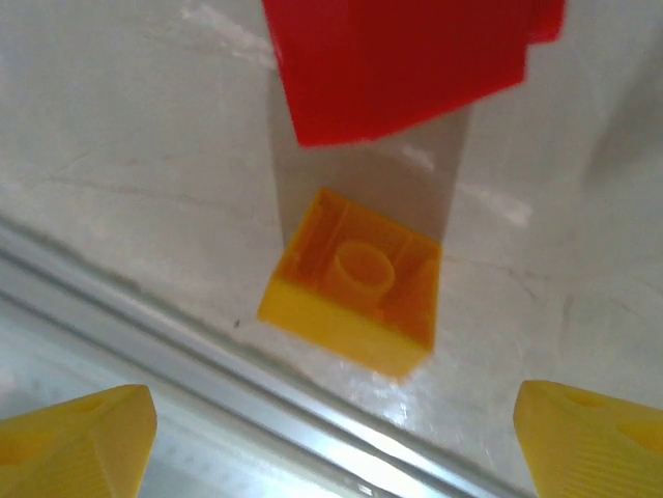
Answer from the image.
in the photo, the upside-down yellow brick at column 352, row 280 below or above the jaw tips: above
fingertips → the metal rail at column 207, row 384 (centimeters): 9.1
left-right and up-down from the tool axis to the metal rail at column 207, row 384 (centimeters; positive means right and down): (-5.0, 5.0)
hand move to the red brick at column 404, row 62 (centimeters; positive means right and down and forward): (0.7, -7.1, -1.8)
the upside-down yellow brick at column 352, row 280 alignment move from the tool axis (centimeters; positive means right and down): (0.4, -3.2)
